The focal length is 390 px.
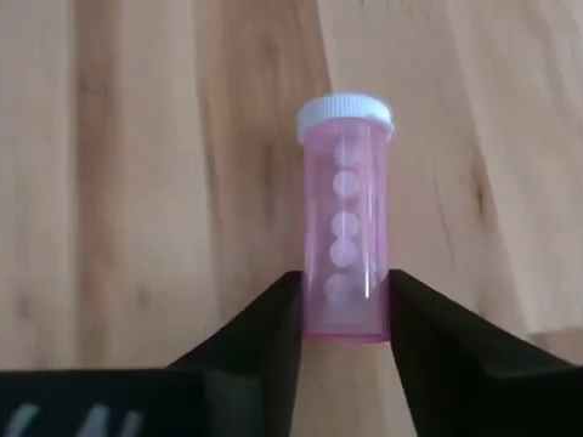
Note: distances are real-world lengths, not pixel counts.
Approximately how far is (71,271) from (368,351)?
3.70 inches

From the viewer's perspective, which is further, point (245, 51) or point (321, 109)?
point (245, 51)

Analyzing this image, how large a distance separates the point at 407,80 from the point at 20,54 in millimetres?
137

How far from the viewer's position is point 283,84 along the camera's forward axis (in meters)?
0.132

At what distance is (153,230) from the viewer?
0.125m

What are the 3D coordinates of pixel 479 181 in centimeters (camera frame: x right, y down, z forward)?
(5.9, -1.2, 11.9)

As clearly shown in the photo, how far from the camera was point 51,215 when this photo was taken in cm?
12.9

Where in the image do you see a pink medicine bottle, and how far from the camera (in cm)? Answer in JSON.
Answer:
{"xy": [343, 219], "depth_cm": 10.0}

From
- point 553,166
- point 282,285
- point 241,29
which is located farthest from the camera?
point 241,29

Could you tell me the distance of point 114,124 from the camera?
13.5 centimetres

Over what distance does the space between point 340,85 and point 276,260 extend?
6.2cm

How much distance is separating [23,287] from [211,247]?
0.197 feet

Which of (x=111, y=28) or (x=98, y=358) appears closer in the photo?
(x=98, y=358)

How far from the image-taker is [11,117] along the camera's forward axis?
0.139 metres

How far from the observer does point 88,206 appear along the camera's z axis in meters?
0.129

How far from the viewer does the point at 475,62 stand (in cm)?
12.8

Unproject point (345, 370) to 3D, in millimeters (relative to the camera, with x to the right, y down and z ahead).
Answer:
(16, 44, 111)

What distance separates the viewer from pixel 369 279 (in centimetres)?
9.8
